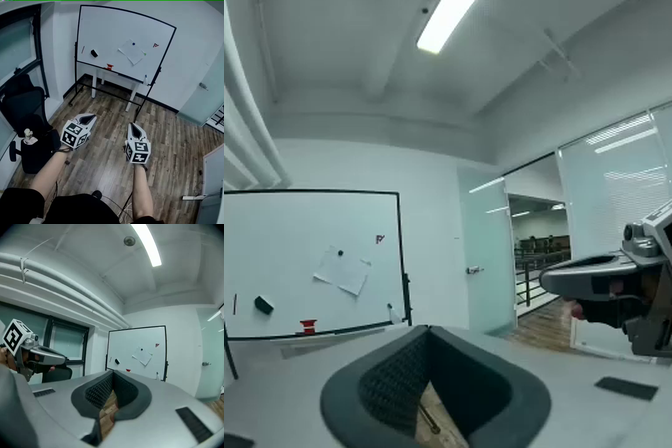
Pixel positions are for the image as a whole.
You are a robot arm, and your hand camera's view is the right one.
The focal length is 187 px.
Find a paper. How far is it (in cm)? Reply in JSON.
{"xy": [342, 270], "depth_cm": 108.2}
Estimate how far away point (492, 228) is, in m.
2.529
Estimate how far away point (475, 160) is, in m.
2.623
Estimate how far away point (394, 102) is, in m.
2.198
